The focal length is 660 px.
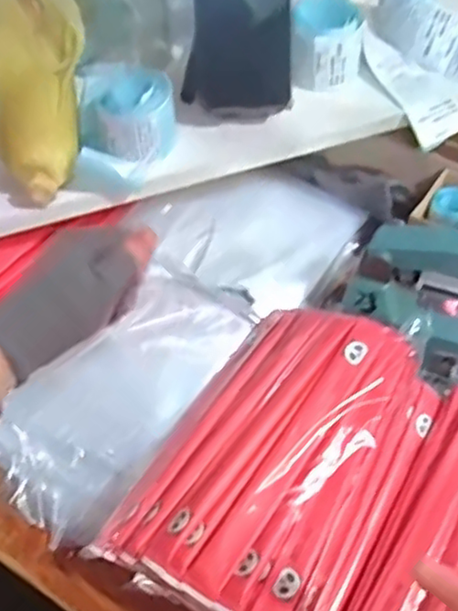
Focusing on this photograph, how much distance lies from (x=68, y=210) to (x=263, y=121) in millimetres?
189

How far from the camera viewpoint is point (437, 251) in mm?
505

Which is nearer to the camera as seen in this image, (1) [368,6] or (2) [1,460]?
(2) [1,460]

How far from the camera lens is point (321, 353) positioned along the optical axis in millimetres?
492

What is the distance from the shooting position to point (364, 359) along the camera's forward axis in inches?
19.00

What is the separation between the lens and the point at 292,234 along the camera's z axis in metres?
0.62

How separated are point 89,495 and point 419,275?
0.32 meters

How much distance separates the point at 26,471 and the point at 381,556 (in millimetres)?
285

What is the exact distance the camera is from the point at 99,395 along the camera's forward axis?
540mm

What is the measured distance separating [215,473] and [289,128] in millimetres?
318

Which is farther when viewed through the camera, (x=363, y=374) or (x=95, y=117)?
(x=95, y=117)

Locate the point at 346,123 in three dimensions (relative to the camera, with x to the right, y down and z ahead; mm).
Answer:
(106, -162, 606)

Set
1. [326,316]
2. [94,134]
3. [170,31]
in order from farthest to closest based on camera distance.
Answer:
[170,31], [94,134], [326,316]

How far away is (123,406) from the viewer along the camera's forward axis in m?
0.53

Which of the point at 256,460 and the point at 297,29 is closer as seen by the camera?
the point at 256,460

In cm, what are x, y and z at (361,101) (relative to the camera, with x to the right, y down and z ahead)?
(12.2, -18.6, 62.3)

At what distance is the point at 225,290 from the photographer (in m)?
0.56

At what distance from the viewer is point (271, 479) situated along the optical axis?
43.8 cm

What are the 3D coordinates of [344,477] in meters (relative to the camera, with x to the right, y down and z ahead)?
(0.079, 0.118, 0.444)

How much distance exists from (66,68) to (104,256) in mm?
196

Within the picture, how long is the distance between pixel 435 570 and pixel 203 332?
286mm

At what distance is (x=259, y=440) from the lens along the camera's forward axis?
455mm

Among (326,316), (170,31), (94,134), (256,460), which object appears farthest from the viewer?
(170,31)
